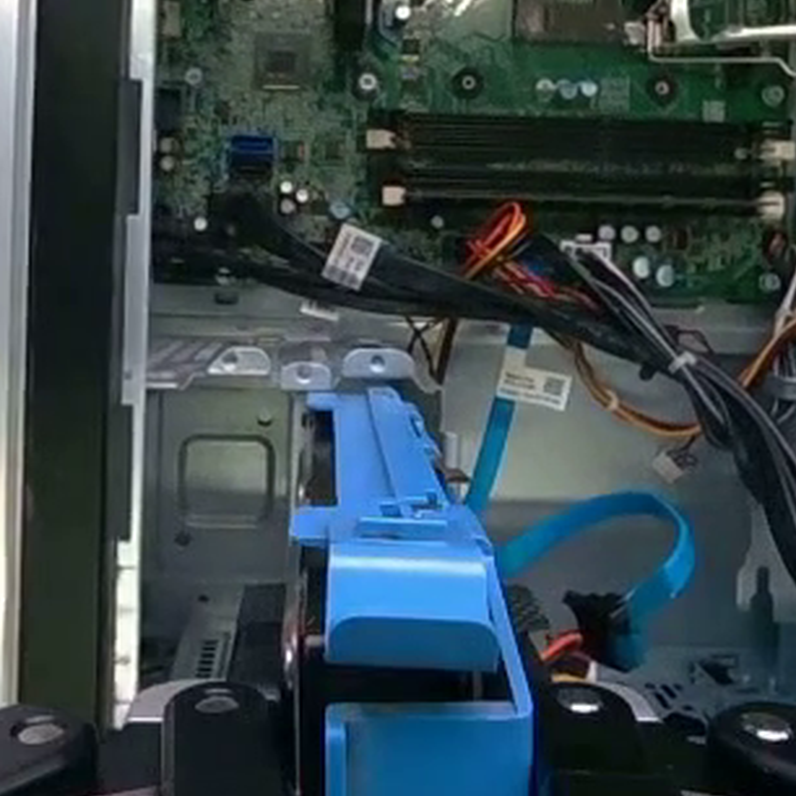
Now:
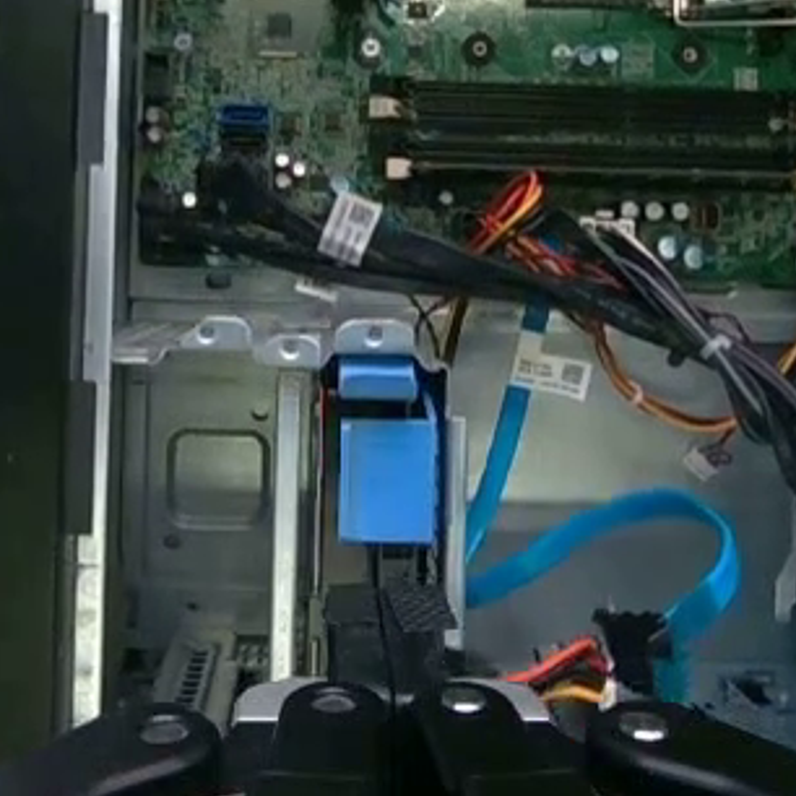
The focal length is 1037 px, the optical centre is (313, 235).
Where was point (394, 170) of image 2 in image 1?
[389, 197]
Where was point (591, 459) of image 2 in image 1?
[569, 462]
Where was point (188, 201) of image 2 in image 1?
[199, 226]
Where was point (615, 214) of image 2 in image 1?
[593, 237]
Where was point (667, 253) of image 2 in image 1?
[641, 273]
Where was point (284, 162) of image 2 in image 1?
[288, 189]
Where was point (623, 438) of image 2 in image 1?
[598, 442]
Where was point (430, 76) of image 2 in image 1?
[423, 109]
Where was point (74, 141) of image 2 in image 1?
[113, 193]
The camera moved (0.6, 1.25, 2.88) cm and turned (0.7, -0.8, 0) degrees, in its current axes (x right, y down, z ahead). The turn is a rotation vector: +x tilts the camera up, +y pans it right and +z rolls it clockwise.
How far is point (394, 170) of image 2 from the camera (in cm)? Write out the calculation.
Same point in image 1: (389, 197)
Lens distortion: small
Without the rotation = (389, 197) rotated by (-0.7, 0.8, 0) degrees = (404, 210)
Shift in y = 210 - 170 = 40 px
Pixels from centre = 210 - 235 = -25 px
Depth = (focal length * move down - pixels from centre * move ahead) / shift = (1037 * 1.25 - (-25) * 2.88) / 40 = (1296.25 - (-72)) / 40 = 1368.25 / 40 = 34.2 cm
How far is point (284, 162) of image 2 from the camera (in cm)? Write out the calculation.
Same point in image 1: (288, 189)
Lens distortion: small
Without the rotation = (288, 189) rotated by (-0.7, 0.8, 0) degrees = (302, 202)
Shift in y = 202 - 162 = 40 px
Pixels from centre = 202 - 235 = -33 px
Depth = (focal length * move down - pixels from centre * move ahead) / shift = (1037 * 1.25 - (-33) * 2.88) / 40 = (1296.25 - (-95.04)) / 40 = 1391.29 / 40 = 34.8 cm
